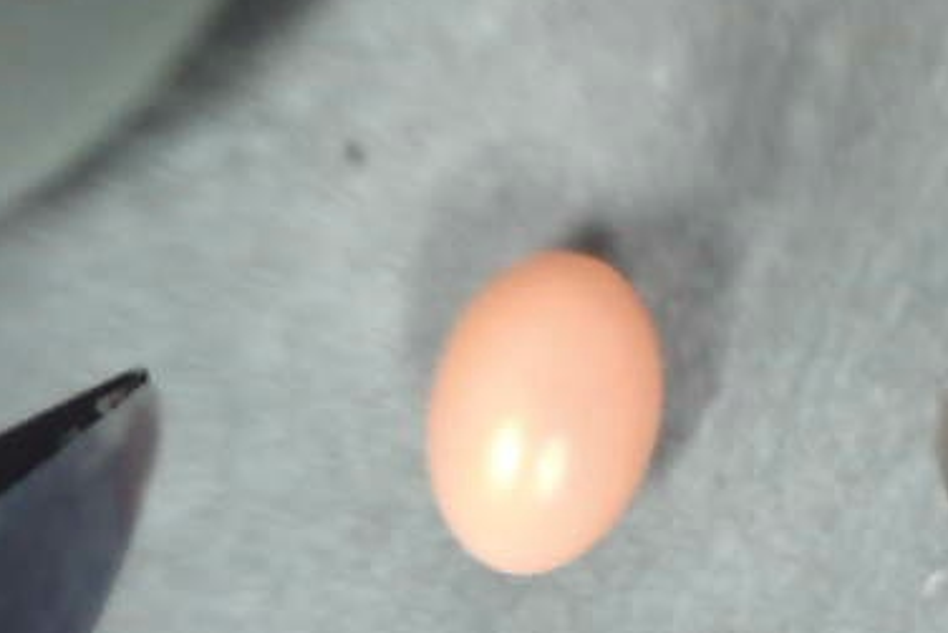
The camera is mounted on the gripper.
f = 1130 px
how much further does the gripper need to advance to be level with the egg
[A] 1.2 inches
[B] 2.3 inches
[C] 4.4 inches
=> [B]
